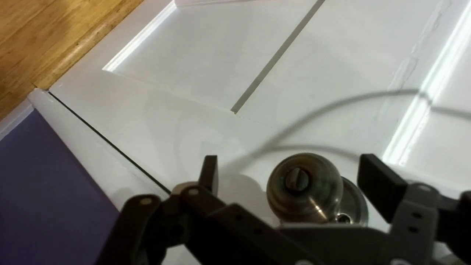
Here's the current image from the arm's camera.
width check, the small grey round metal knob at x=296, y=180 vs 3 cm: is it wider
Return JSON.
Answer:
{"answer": false}
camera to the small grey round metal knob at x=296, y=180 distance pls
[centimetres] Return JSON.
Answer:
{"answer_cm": 17.9}
